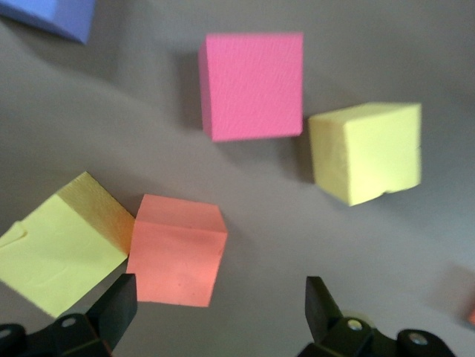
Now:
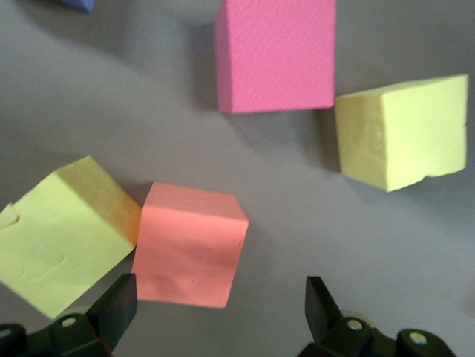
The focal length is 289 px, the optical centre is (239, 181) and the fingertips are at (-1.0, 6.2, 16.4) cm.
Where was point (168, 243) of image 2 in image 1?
[157, 251]
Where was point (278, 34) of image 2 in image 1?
[252, 73]
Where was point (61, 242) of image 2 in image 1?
[64, 252]
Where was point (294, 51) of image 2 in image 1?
[266, 87]
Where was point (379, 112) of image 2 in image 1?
[343, 138]
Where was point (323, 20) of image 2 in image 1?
[291, 60]
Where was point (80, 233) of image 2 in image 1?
[80, 245]
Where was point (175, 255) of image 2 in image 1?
[164, 262]
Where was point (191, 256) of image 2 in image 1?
[177, 263]
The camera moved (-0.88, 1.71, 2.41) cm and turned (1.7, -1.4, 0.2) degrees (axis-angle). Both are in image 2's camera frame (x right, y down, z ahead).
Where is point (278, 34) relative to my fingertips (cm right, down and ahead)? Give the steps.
Same point in image 1: (252, 73)
Lens distortion: small
With the camera's turn undone = (252, 73) rotated by (-1.7, 1.4, -0.2) degrees = (259, 82)
Disparity in y = 82 - 34 = 48 px
Pixels from centre = 82 - 181 = -99 px
Depth = (focal length * move down - pixels from centre * move ahead) / disparity = (289 * 1.71 - (-99) * 2.41) / 48 = (494.19 - (-238.59)) / 48 = 732.78 / 48 = 15.3 cm
Right of the camera = (x - centre x) * depth / focal length = (278 - 239) * 15.3 / 289 = 2.1 cm
Down from the camera = (y - centre y) * depth / focal length = (34 - 181) * 15.3 / 289 = -7.8 cm
Offset = (right, down, depth) - fingertips = (2.1, -7.8, 15.3) - (-1.0, 6.2, 16.4) = (3.1, -14.0, -1.1) cm
If I closed now, would that point be between the fingertips? no
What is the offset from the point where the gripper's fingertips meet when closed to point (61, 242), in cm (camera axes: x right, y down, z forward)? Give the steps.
Same point in image 1: (64, 252)
Lens distortion: small
With the camera's turn undone = (64, 252) rotated by (-1.7, 1.4, -0.2) degrees = (72, 261)
Disparity in y = 261 - 242 = 19 px
Pixels from centre = 261 - 181 = 80 px
Depth = (focal length * move down - pixels from centre * move ahead) / disparity = (289 * 1.71 - 80 * 2.41) / 19 = (494.19 - 192.8) / 19 = 301.39 / 19 = 15.9 cm
Right of the camera = (x - centre x) * depth / focal length = (61 - 239) * 15.9 / 289 = -9.8 cm
Down from the camera = (y - centre y) * depth / focal length = (242 - 181) * 15.9 / 289 = 3.4 cm
Offset = (right, down, depth) - fingertips = (-9.8, 3.4, 15.9) - (-1.0, 6.2, 16.4) = (-8.8, -2.8, -0.5) cm
If I closed now, would that point be between the fingertips? no
